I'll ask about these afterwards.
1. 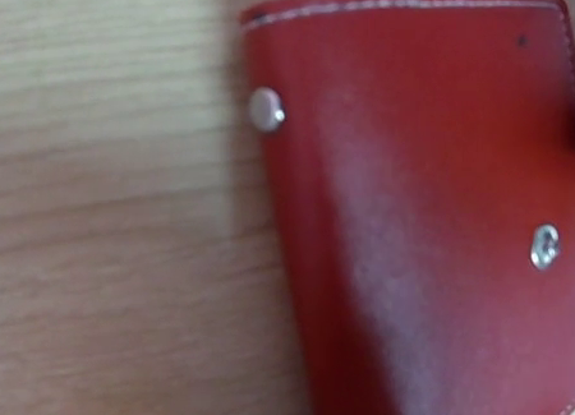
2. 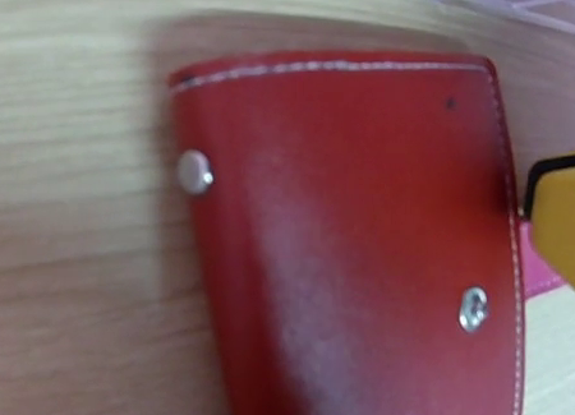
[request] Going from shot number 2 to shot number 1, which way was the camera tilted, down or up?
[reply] down
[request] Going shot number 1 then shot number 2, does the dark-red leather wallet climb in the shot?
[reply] no
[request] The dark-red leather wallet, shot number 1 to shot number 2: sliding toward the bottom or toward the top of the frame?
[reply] toward the bottom
